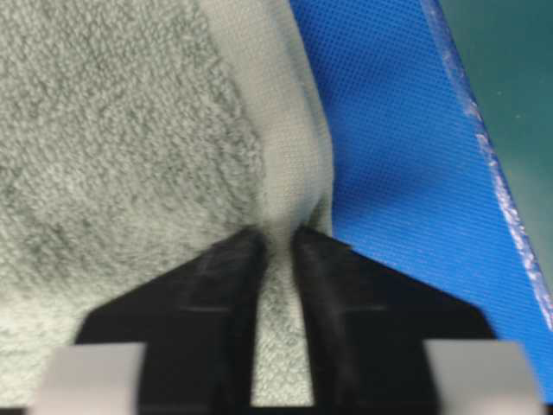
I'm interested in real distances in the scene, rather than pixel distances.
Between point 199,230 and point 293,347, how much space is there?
4.1 cm

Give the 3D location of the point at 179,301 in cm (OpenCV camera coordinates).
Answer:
(-1.5, 1.4, 9.2)

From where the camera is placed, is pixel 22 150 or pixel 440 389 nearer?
pixel 440 389

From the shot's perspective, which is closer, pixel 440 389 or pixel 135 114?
pixel 440 389

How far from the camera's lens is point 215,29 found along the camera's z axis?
0.418 feet

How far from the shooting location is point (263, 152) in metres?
0.135

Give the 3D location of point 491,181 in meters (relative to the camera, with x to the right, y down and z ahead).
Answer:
(0.061, -0.009, 0.157)

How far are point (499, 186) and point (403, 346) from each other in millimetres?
94

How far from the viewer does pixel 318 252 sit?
12.3 centimetres

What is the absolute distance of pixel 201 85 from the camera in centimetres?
13.0

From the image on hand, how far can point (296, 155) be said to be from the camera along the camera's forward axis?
13.4 centimetres

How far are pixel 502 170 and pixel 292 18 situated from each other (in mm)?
72

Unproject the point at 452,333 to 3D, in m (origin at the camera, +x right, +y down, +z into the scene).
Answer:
(0.026, 0.017, 0.081)

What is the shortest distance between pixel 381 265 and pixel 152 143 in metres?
0.060

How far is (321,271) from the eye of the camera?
112 millimetres

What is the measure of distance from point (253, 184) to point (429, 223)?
54 millimetres

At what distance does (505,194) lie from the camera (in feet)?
0.520

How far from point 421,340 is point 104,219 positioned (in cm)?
8.7

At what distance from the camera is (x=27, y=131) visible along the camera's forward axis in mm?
129

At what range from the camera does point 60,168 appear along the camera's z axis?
0.133 metres
